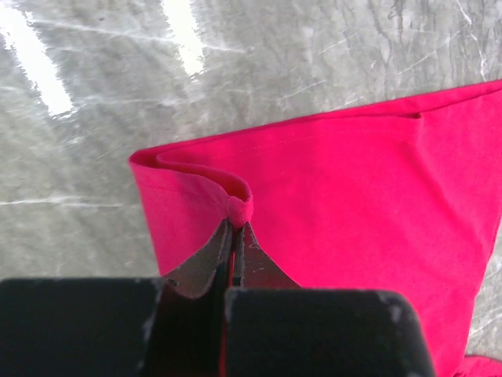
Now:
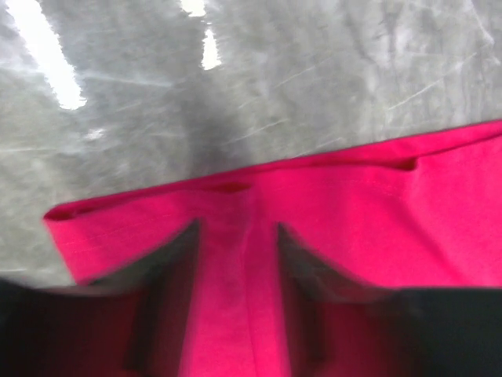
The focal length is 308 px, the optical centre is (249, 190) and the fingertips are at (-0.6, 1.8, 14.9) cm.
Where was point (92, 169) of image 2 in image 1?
[181, 118]
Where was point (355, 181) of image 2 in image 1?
[375, 130]
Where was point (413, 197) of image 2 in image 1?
[417, 145]
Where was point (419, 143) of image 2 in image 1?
[421, 101]
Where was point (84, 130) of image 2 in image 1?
[178, 86]
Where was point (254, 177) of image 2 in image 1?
[301, 126]
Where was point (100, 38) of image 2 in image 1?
[198, 14]
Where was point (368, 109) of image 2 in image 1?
[382, 74]
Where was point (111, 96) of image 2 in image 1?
[202, 59]
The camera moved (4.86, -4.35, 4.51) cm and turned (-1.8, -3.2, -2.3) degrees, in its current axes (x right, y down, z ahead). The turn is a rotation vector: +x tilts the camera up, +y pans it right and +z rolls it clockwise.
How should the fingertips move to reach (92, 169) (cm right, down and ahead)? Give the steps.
Match in image 1: (181, 118)
Lens distortion: small
With the camera's turn undone = (181, 118) rotated by (1.8, 3.2, 2.3) degrees = (201, 106)
Disparity in x = 201 − 92 = 109 px
Pixels from centre = 201 − 249 = -48 px
Depth = (focal length × move right − pixels from centre × move ahead) ÷ disparity = (308 × 4.86 − (-48) × 4.51) ÷ 109 = (1496.88 − (-216.48)) ÷ 109 = 1713.36 ÷ 109 = 15.7 cm
Right of the camera = (x − centre x) × depth ÷ focal length = (92 − 249) × 15.7 ÷ 308 = -8.0 cm
Down from the camera = (y − centre y) × depth ÷ focal length = (169 − 190) × 15.7 ÷ 308 = -1.1 cm
From the fingertips = (right, down, depth) − fingertips = (-8.0, -1.1, 15.7) − (-0.6, 1.8, 14.9) = (-7.4, -2.9, 0.8) cm
Would the fingertips close on that exact spot? no
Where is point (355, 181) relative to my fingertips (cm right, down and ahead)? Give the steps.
Match in image 1: (375, 130)
Lens distortion: small
With the camera's turn undone = (375, 130) rotated by (1.8, 3.2, 2.3) degrees = (399, 124)
Disparity in y = 124 − 181 = -57 px
Pixels from centre = 124 − 190 = -66 px
Depth = (focal length × move down − pixels from centre × move ahead) ÷ disparity = (308 × (-4.35) − (-66) × 4.51) ÷ (-57) = (-1339.8 − (-297.66)) ÷ (-57) = -1042.14 ÷ (-57) = 18.3 cm
Right of the camera = (x − centre x) × depth ÷ focal length = (355 − 249) × 18.3 ÷ 308 = 6.3 cm
Down from the camera = (y − centre y) × depth ÷ focal length = (181 − 190) × 18.3 ÷ 308 = -0.5 cm
From the fingertips = (right, down, depth) − fingertips = (6.3, -0.5, 18.3) − (-0.6, 1.8, 14.9) = (6.9, -2.3, 3.4) cm
Would the fingertips close on that exact spot? no
